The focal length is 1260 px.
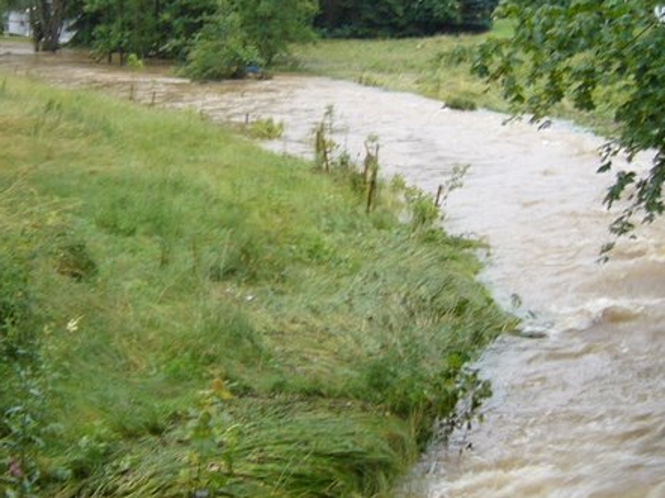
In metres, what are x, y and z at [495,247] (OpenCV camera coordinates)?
(2.12, -0.03, 16.37)

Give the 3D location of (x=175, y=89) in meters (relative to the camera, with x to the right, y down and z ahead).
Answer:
(-5.43, -5.51, 43.05)

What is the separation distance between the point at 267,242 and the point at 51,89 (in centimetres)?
1616

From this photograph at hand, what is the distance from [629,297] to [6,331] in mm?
7435

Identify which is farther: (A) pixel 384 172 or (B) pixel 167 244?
(A) pixel 384 172

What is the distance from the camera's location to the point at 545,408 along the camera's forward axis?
10.3 meters

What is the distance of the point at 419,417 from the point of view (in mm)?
9604

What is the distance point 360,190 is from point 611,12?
9734 millimetres

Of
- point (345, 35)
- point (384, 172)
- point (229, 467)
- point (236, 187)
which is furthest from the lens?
point (345, 35)

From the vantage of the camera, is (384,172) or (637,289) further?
(384,172)

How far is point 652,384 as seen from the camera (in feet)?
35.1

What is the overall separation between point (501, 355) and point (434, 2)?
58.2m

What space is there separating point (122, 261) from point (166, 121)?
1307 centimetres

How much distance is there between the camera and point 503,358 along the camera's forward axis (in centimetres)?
1155

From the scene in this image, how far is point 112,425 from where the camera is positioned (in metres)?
8.60

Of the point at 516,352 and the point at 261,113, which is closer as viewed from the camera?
the point at 516,352

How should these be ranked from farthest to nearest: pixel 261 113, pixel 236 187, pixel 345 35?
pixel 345 35 → pixel 261 113 → pixel 236 187

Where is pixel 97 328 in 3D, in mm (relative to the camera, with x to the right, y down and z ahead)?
(-1868, 627, 10016)

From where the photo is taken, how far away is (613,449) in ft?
30.6

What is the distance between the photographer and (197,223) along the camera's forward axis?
1415 cm

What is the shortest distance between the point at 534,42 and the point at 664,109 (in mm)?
1136

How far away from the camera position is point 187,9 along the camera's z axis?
54792 mm

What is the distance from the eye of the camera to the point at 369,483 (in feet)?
28.1
